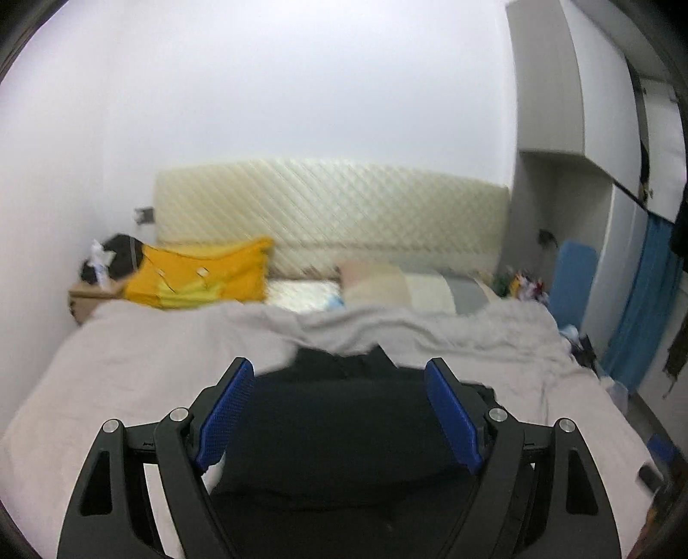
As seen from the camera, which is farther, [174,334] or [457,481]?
[174,334]

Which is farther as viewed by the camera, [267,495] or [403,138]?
[403,138]

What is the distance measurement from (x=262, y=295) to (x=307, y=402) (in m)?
0.658

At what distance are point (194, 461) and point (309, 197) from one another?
3.688 ft

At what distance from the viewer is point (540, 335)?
2.510 ft

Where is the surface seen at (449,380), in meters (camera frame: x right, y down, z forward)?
(0.044, 0.035, 0.093)

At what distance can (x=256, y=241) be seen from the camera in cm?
106.4

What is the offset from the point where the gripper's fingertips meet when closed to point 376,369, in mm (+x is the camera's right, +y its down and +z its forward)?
(90, 148, 462)

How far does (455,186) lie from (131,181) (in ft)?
5.445

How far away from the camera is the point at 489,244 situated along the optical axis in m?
1.198

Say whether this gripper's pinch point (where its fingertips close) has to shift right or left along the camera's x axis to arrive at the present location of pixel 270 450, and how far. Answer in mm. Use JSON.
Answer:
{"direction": "left", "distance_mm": 96}

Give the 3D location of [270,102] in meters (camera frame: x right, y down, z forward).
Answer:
(-0.301, -0.844, 0.965)

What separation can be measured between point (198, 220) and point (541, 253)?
1.881m

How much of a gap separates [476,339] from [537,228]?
3.285ft

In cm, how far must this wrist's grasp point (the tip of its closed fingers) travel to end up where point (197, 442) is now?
8.1

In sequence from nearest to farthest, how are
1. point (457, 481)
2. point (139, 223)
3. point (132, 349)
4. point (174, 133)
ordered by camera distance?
point (457, 481), point (132, 349), point (174, 133), point (139, 223)

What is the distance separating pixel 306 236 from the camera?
114.5 centimetres

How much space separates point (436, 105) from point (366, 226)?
2.370 ft

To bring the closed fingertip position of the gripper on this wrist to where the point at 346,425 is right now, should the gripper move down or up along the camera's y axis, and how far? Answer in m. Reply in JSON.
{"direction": "down", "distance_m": 0.164}

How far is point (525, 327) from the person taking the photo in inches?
31.30

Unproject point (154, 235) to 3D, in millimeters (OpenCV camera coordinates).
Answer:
(-989, -291, 1176)

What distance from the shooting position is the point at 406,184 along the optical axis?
107.9 centimetres

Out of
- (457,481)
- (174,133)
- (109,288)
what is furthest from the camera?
(174,133)

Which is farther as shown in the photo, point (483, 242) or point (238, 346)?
point (483, 242)

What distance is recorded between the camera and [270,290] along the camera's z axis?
3.553 feet

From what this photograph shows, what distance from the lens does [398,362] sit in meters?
0.675

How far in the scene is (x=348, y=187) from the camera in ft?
3.555
